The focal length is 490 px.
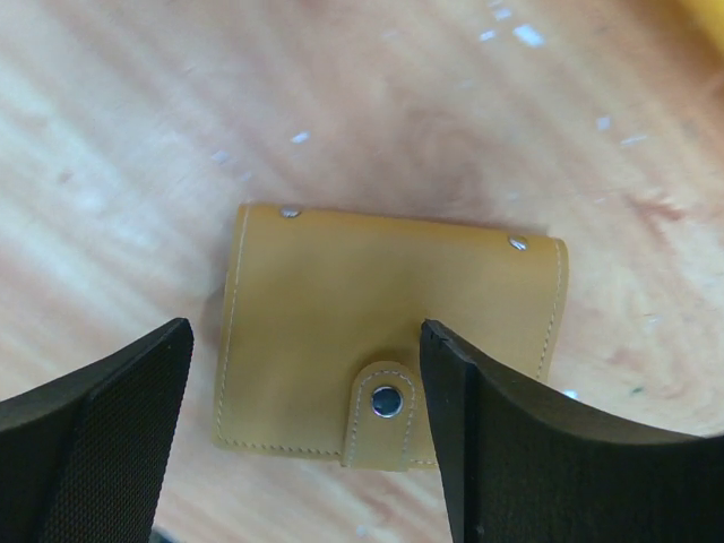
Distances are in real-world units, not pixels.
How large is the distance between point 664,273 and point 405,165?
0.10 meters

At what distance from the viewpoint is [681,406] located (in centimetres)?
19.1

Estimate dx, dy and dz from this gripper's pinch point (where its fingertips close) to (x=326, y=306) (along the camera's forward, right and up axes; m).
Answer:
(0.003, 0.006, 0.008)

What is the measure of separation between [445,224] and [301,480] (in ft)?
0.34

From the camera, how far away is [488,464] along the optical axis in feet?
0.29

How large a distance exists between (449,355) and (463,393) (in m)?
0.01

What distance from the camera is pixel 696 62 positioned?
165 mm

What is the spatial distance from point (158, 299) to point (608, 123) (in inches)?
6.25

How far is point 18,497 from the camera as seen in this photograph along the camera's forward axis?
0.06 metres

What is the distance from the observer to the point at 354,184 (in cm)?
15.8

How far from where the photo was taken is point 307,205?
0.16 meters

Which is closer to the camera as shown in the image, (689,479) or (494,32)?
(689,479)

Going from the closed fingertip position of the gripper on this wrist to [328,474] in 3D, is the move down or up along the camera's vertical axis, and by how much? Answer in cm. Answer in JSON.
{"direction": "down", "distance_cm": 5.6}

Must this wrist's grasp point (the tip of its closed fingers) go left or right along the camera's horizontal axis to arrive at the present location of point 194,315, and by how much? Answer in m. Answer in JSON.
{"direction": "left", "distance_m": 0.039}

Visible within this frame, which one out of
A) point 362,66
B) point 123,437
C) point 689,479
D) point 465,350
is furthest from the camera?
point 362,66

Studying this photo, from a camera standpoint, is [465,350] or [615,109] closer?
[465,350]

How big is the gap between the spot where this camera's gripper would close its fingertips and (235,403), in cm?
3.4

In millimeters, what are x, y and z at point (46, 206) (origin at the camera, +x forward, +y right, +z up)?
(145, -99, 21)

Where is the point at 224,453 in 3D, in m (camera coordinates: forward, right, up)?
(0.170, -0.049, -0.065)

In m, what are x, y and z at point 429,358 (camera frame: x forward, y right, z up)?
(0.135, 0.018, -0.024)

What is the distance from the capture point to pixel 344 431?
15.9 centimetres

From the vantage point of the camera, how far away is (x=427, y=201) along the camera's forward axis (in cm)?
16.2

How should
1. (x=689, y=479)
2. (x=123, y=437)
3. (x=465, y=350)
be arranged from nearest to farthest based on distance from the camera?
(x=689, y=479)
(x=123, y=437)
(x=465, y=350)

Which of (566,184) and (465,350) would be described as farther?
(566,184)

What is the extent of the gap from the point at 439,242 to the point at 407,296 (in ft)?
0.06

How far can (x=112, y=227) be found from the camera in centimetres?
15.0

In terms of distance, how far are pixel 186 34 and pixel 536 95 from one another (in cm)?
11.1
